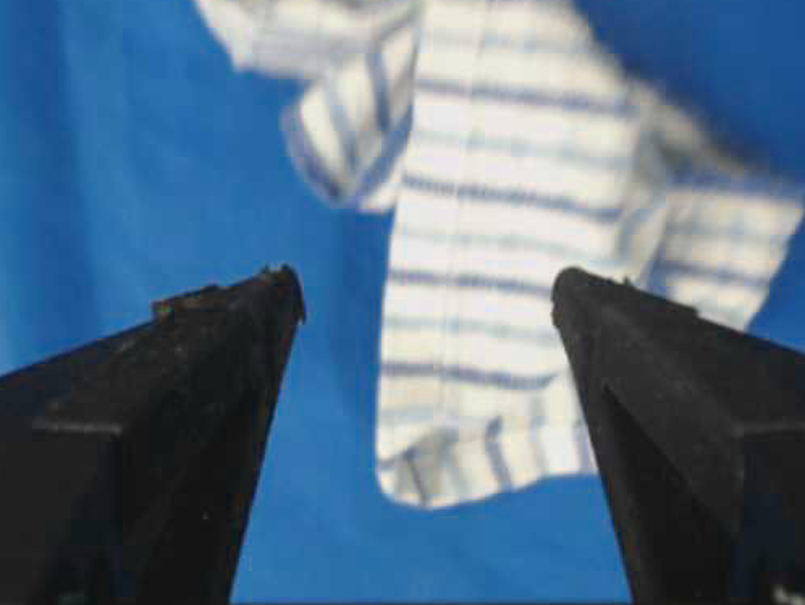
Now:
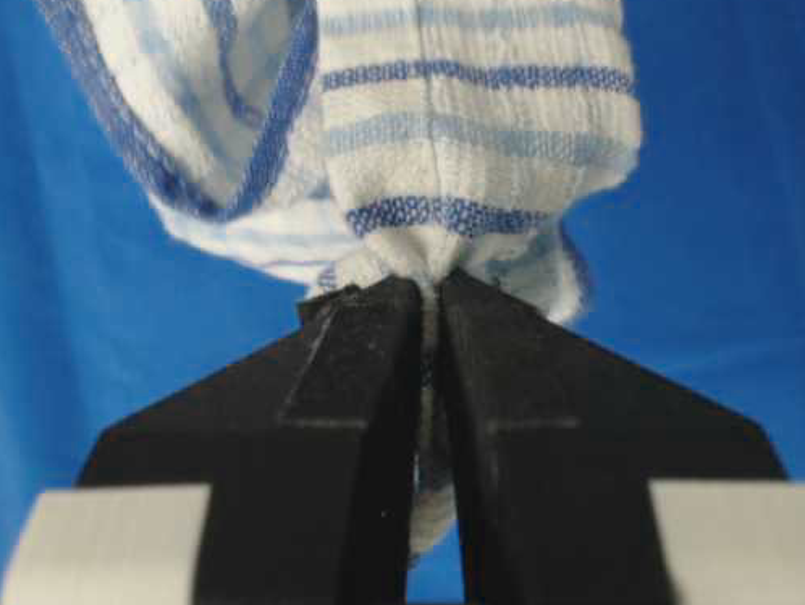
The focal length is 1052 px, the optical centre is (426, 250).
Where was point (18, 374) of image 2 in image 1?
[31, 300]
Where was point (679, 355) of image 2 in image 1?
out of view
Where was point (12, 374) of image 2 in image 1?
[24, 299]
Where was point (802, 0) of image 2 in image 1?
out of view
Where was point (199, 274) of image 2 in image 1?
[256, 196]
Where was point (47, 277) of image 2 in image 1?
[72, 186]
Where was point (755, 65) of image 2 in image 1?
out of view
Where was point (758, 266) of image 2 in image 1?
out of view
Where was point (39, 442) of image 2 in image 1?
hidden
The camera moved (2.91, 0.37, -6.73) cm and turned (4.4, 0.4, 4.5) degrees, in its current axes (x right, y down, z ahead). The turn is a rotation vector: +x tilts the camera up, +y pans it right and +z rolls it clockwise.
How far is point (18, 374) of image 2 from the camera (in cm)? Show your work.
In image 1: (31, 300)
Lens distortion: small
Without the rotation = (31, 300) rotated by (-4.4, -0.4, -4.5) degrees = (28, 413)
Parallax in y = 413 − 374 = 39 px
Pixels from centre = 413 − 250 = 163 px
Depth = (focal length × move down − pixels from centre × move ahead) / parallax = (1052 × 0.37 − 163 × (-6.73)) / 39 = (389.24 − (-1096.99)) / 39 = 1486.23 / 39 = 38.1 cm
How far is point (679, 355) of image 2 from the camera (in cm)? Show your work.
In image 1: out of view, so can't triangulate
Depth ≈ 39.2 cm
